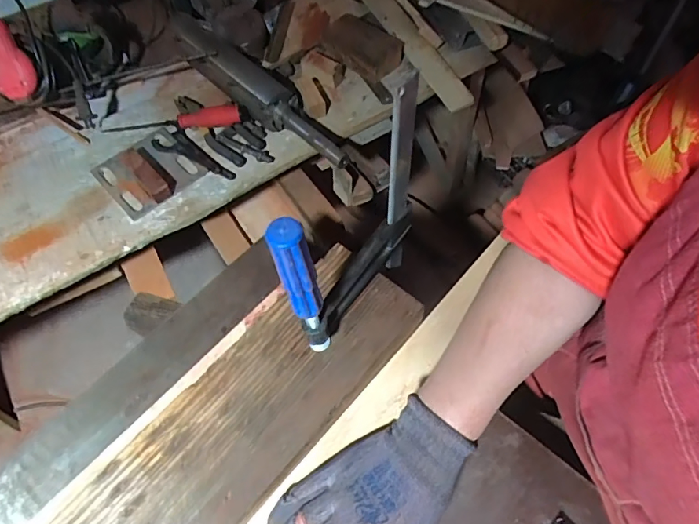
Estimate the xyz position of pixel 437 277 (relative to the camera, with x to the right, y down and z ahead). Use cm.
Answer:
(26.6, 4.6, 142.6)

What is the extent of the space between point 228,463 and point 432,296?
107.2 centimetres

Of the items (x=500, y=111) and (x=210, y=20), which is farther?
(x=500, y=111)

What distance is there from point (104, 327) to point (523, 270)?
132.4cm

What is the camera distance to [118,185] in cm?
75.3

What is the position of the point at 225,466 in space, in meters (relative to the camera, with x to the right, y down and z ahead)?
(-0.104, 0.171, 0.396)

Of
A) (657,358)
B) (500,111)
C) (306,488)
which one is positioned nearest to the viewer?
(657,358)

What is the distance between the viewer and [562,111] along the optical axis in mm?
1467

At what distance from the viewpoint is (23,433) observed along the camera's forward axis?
119.8cm

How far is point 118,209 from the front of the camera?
2.384 ft

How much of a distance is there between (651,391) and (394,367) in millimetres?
259

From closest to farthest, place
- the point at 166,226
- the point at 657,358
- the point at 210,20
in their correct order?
the point at 657,358 < the point at 166,226 < the point at 210,20

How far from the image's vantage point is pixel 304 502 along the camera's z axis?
1.303 ft

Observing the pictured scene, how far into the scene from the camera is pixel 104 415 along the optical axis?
18.95 inches

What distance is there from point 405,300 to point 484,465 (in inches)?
6.67

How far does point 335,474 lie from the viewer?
15.81 inches

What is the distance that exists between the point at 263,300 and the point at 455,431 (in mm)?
252

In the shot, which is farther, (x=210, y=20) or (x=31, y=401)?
(x=31, y=401)

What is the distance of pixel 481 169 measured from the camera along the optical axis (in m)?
1.466

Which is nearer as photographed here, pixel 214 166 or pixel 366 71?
pixel 214 166

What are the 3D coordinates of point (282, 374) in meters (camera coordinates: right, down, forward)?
(-0.061, 0.103, 0.434)

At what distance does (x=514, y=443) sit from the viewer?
44.9cm

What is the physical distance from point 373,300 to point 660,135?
0.900 feet
